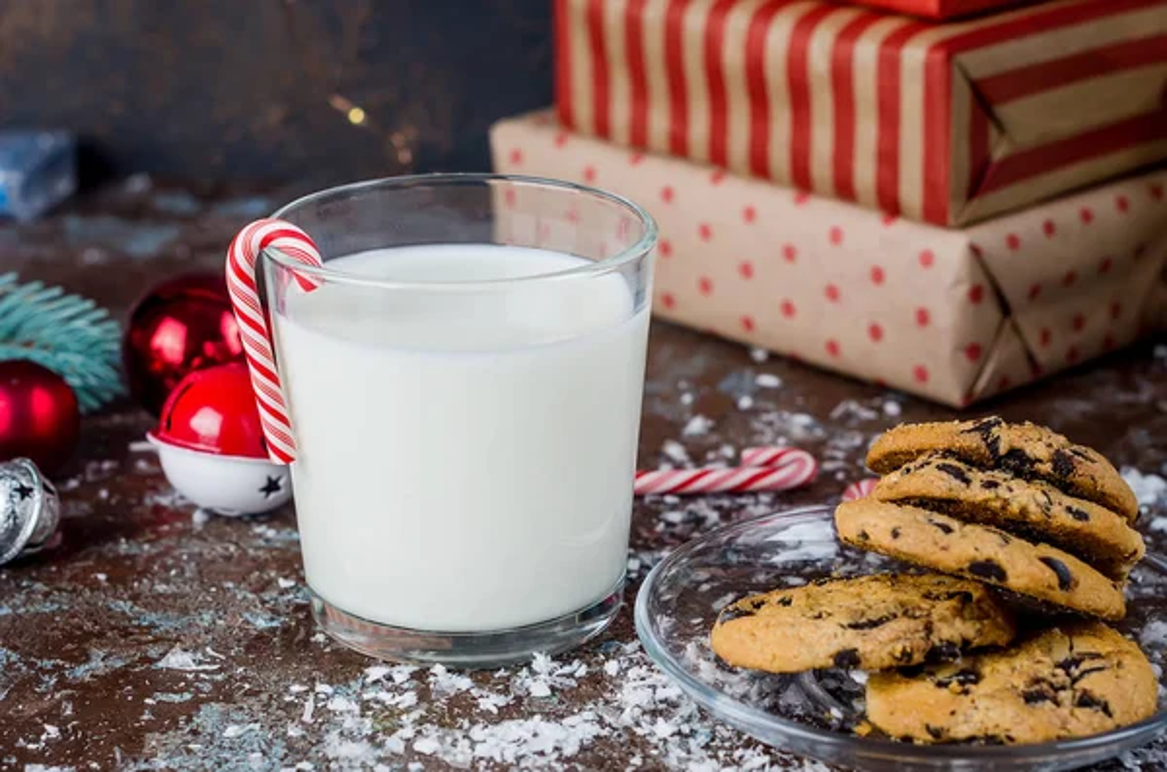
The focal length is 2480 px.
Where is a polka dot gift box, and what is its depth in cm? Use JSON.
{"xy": [872, 271], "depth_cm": 68.1}
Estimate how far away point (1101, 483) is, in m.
0.510
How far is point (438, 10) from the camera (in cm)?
86.7
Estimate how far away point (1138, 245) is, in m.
0.701
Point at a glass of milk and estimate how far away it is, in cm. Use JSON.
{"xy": [463, 409], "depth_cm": 50.2}
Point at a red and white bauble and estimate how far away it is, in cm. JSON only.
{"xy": [218, 444], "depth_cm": 59.2}
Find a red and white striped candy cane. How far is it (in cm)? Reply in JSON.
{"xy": [257, 321], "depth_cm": 52.8}
